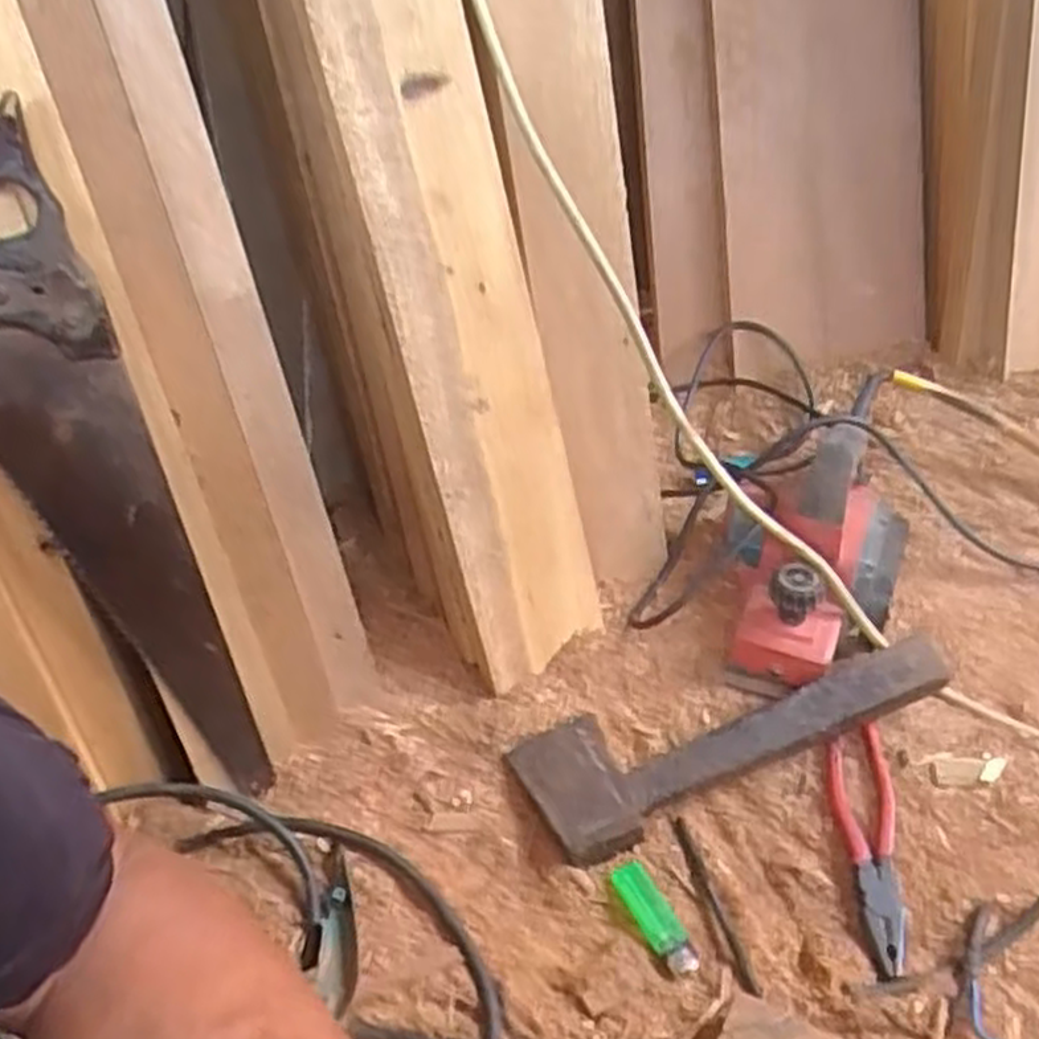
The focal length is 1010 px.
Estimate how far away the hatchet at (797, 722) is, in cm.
77.3
